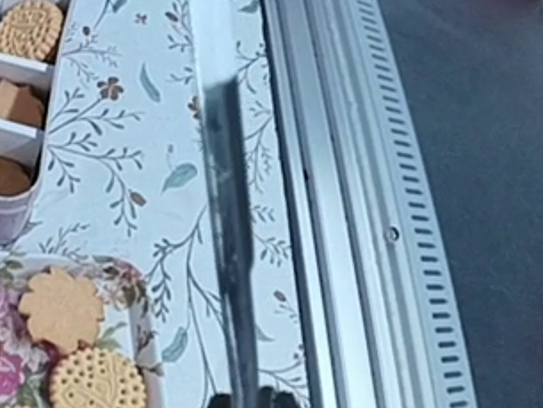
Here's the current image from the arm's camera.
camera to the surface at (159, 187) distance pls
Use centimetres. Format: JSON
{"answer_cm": 36.3}
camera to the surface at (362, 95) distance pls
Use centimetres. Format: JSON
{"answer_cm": 48.6}
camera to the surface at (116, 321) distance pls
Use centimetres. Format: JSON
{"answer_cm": 31.3}
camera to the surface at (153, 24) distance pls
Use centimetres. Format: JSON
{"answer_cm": 41.7}
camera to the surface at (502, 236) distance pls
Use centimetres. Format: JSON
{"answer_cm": 49.6}
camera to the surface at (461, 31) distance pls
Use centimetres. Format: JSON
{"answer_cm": 61.4}
